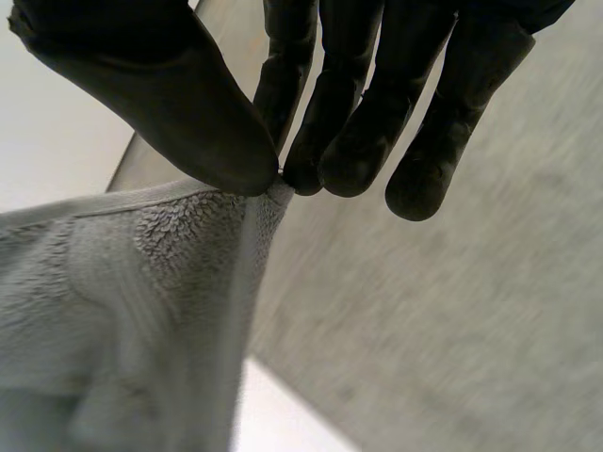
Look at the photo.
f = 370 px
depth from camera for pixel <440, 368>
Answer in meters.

0.616 m

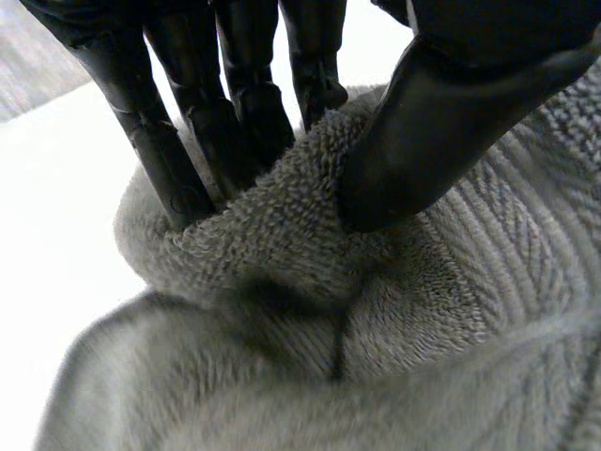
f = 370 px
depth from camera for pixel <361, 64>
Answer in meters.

0.416 m

